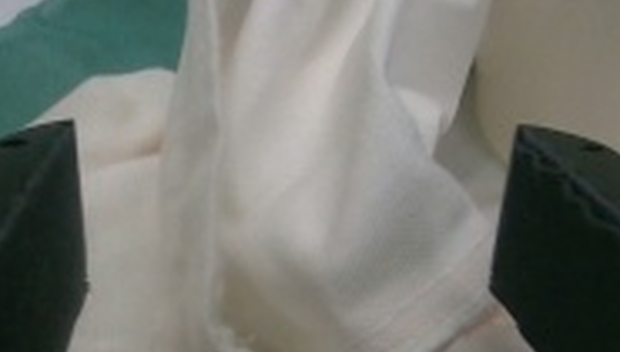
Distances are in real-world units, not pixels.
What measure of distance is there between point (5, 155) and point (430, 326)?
0.07 meters

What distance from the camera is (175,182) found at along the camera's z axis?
5.37 inches

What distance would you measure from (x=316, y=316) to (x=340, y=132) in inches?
1.32

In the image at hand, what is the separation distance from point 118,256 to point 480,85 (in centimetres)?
12.0

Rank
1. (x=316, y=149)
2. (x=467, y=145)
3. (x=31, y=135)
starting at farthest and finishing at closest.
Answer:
(x=467, y=145), (x=316, y=149), (x=31, y=135)

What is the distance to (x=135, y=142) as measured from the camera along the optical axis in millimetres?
194

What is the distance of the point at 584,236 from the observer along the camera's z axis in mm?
92

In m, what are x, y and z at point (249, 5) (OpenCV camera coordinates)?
(-0.012, -0.034, 0.149)

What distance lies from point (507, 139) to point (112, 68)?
0.372ft

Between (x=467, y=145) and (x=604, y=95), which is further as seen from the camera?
(x=467, y=145)

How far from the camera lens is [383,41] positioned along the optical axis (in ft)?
0.45

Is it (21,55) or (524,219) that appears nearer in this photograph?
(524,219)

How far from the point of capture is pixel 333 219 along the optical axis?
0.373 ft

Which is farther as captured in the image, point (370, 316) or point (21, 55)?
point (21, 55)

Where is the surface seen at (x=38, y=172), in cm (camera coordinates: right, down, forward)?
(-3.5, 0.0, 9.2)

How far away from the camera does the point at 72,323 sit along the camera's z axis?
10.2 cm

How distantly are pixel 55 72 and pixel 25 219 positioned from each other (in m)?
0.12

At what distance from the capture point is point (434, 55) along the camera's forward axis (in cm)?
16.3

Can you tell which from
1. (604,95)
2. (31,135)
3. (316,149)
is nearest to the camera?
(31,135)

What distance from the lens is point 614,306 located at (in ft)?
0.28

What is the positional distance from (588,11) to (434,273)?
0.266 ft

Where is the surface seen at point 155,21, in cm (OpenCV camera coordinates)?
(-4.7, -4.6, 21.9)

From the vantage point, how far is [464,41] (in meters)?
0.17
